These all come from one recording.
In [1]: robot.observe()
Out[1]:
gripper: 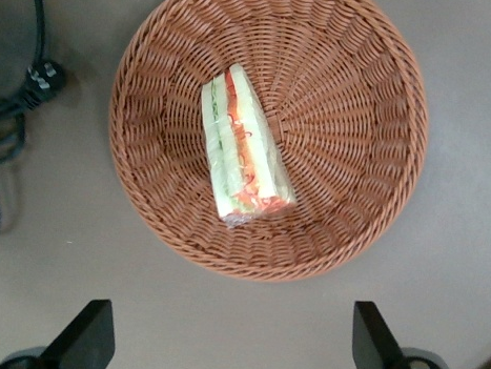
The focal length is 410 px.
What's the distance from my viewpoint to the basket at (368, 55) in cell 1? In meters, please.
0.368 m
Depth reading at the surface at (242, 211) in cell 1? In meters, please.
0.317 m
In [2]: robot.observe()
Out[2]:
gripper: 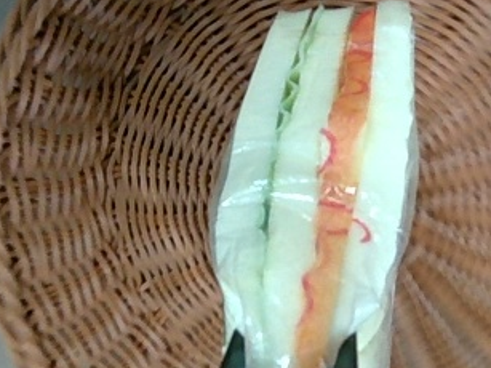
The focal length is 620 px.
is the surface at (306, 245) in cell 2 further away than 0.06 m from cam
yes
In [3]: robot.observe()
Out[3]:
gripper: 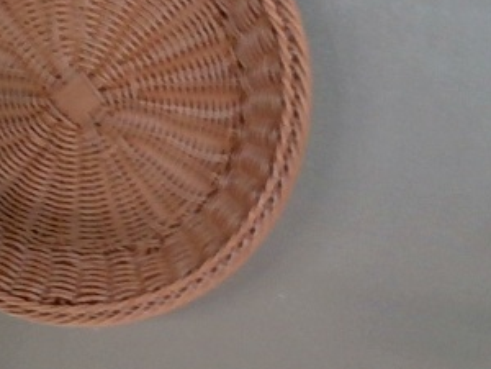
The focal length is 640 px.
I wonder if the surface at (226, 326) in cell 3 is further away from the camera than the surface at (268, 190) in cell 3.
yes
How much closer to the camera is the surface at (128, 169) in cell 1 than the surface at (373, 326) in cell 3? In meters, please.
0.087 m
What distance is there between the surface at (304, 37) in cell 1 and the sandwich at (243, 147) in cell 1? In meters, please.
0.136 m
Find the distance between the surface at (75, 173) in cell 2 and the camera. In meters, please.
0.289 m
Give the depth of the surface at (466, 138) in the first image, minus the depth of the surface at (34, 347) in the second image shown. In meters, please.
0.136 m
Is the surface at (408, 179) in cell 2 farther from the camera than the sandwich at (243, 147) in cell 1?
no
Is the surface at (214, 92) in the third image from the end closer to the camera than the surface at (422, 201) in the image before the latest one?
no
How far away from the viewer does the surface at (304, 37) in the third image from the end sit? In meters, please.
0.385 m
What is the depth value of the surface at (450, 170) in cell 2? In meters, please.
0.255 m
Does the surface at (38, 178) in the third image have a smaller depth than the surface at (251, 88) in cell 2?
no
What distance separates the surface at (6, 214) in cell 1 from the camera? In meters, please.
0.480 m
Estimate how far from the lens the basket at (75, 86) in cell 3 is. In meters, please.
0.410 m
